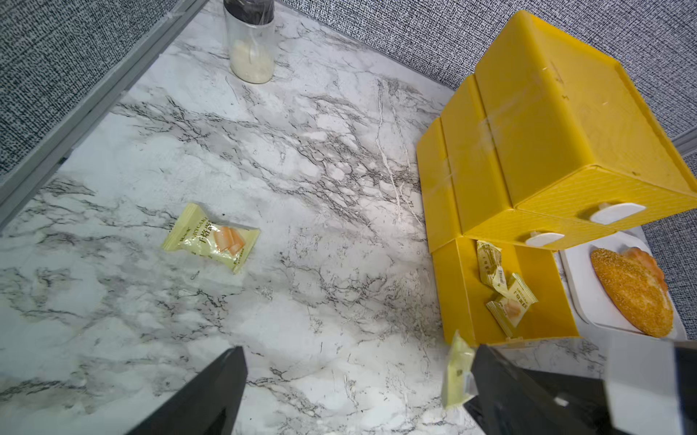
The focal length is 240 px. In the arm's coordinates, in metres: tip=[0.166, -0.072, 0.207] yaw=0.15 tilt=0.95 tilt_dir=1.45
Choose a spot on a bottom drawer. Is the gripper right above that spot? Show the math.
Bottom drawer: pixel (452, 286)
Spot straight below the gripper: (292, 347)
Error right in the image ≈ 0.193 m
Error up in the image ≈ 0.067 m
Image right, in the arm's axes = (cos(yaw), sin(yaw)) = (cos(0.15), sin(0.15)) = (0.989, 0.149)
Image up, in the arm's axes = (-sin(yaw), cos(yaw)) = (-0.149, 0.989)
Move = error right × image right + error up × image up = 0.193 × (0.989, 0.149) + 0.067 × (-0.149, 0.989) = (0.181, 0.095) m
New position = tip + move = (0.166, -0.072) + (0.181, 0.095) = (0.347, 0.023) m
Distance to move = √(0.181² + 0.095²) = 0.204 m
Lined up (within 0.02 m)? 0.204 ≥ 0.02, so no
